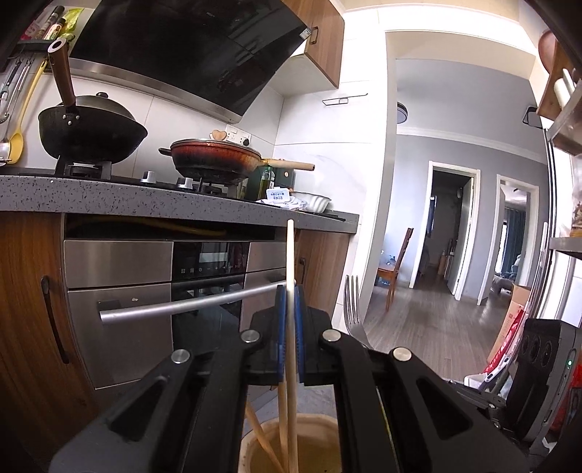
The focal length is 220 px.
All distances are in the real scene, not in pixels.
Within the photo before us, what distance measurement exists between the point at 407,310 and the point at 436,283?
2148 mm

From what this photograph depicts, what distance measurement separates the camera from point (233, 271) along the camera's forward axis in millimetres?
492

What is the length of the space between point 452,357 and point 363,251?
125.6cm

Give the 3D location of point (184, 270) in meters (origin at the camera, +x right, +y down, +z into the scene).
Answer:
(-0.195, 0.060, 0.387)

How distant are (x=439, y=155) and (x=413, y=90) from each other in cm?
122.8

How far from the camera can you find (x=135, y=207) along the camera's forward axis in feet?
0.867

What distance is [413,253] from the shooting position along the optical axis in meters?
3.144

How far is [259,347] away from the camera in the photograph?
77 mm

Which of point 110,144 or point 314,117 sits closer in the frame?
point 110,144

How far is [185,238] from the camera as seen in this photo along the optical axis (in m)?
0.387

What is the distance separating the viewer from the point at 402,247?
202.2 cm

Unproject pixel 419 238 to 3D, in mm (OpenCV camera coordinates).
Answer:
(2052, -5, 3081)

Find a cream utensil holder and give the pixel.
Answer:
(315, 441)

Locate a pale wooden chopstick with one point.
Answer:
(290, 255)

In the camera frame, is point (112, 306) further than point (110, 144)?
No

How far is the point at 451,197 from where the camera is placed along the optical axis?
12.181 ft

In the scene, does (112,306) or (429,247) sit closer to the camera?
(112,306)

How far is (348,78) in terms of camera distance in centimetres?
100.0

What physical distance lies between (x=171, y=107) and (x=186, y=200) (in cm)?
73.4
